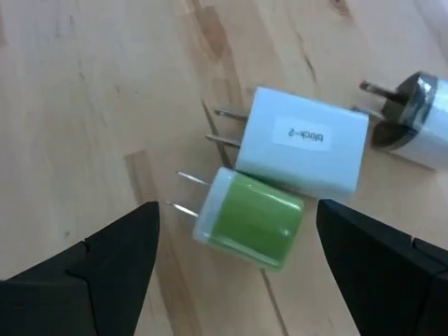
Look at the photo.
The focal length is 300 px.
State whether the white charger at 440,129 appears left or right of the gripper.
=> Right.
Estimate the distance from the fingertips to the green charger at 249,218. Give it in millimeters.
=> 3 mm.
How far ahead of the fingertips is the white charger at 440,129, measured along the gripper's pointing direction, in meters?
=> 0.012 m.
